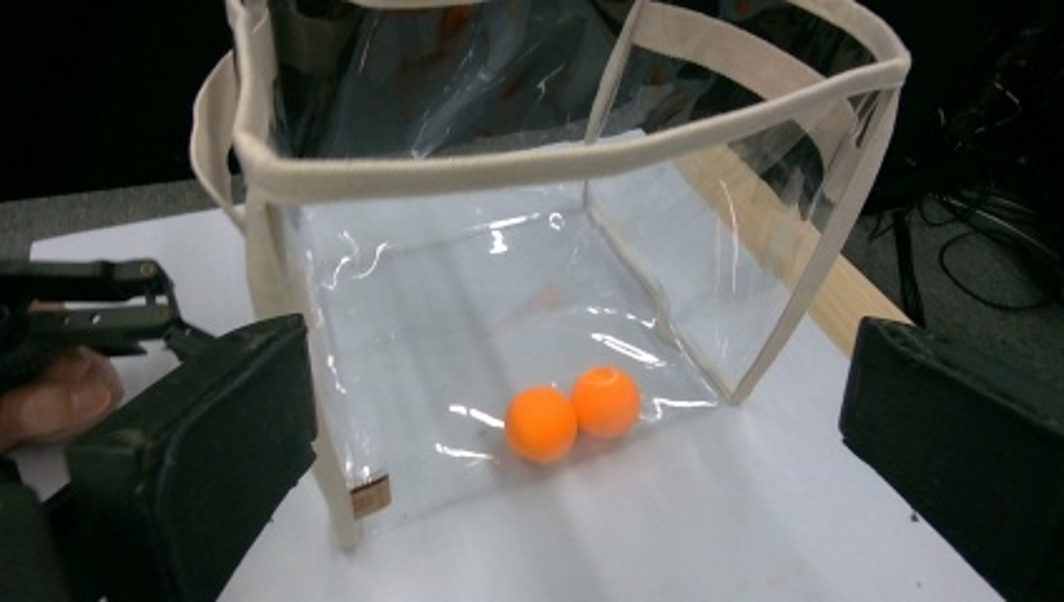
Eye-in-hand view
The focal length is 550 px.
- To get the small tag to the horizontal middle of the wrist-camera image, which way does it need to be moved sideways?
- Right
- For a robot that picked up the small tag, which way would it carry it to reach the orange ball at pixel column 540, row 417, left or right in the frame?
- Right
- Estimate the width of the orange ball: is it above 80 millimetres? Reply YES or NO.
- NO
